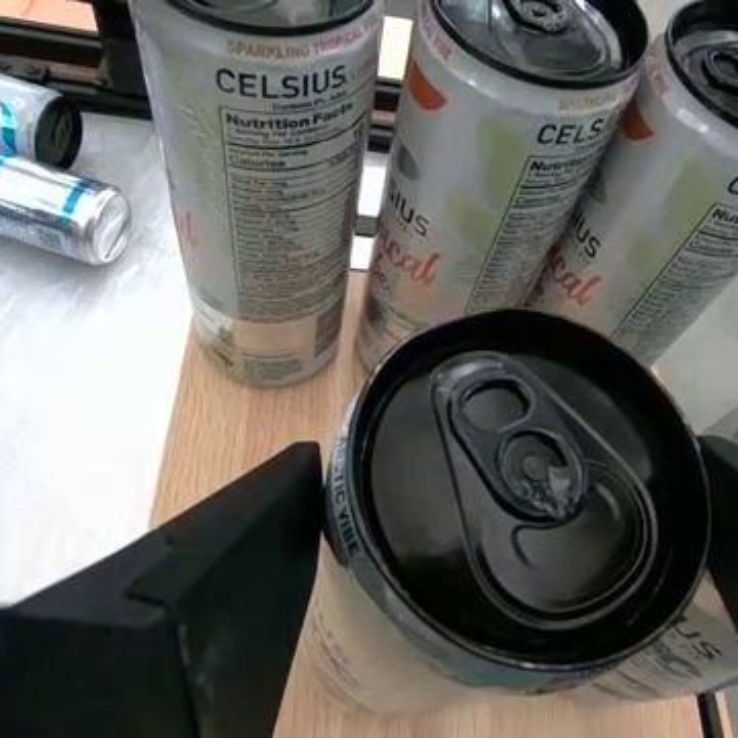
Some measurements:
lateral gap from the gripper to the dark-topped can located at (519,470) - Right: 2 mm
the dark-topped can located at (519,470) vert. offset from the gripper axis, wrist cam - Up: 6 mm
